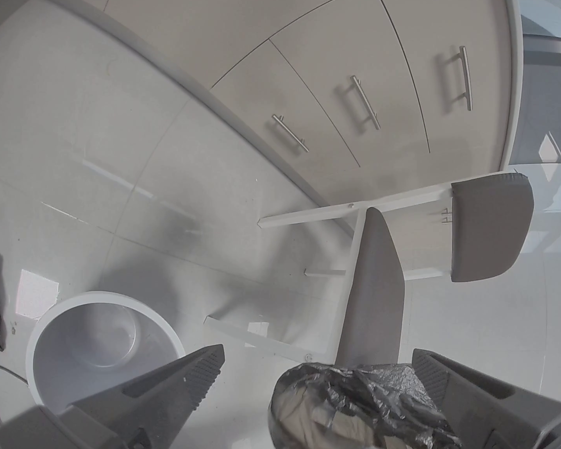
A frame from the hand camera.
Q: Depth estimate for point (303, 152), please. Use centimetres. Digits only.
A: 64.0
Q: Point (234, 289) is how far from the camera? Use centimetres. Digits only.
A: 62.3
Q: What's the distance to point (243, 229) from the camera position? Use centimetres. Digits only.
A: 68.1
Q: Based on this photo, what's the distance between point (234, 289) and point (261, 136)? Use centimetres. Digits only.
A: 48.4
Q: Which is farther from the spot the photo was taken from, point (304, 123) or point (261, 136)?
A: point (261, 136)
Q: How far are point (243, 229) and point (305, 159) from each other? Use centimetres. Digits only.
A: 31.1
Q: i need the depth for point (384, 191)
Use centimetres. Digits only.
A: 70.7
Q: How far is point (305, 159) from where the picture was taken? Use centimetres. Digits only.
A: 67.3
